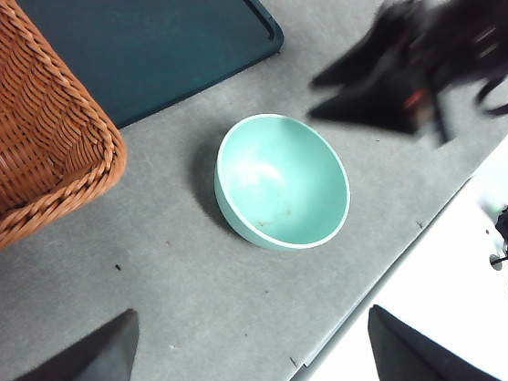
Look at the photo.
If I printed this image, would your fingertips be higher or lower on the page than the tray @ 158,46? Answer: Lower.
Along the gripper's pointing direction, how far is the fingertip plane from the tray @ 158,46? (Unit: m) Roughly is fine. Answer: About 0.32 meters.
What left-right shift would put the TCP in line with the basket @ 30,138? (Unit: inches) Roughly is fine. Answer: Left by 7 inches.
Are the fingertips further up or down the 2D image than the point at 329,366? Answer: Up.
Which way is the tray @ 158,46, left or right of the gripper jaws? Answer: Left.
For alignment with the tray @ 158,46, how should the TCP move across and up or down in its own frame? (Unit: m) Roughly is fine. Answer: Left by 0.09 meters and up by 0.09 meters.
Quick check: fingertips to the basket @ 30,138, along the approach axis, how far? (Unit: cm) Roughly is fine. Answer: About 21 centimeters.
